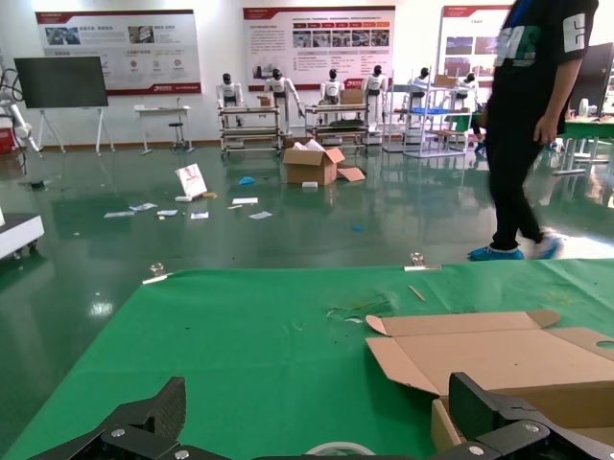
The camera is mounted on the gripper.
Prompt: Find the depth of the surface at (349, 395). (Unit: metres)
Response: approximately 0.486 m

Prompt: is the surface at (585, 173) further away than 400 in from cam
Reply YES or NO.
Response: NO

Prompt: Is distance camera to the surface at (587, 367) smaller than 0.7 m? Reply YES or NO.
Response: YES

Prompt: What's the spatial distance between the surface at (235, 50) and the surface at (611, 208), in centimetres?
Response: approximately 487.2 cm

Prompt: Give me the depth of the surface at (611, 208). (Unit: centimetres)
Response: approximately 318.7 cm

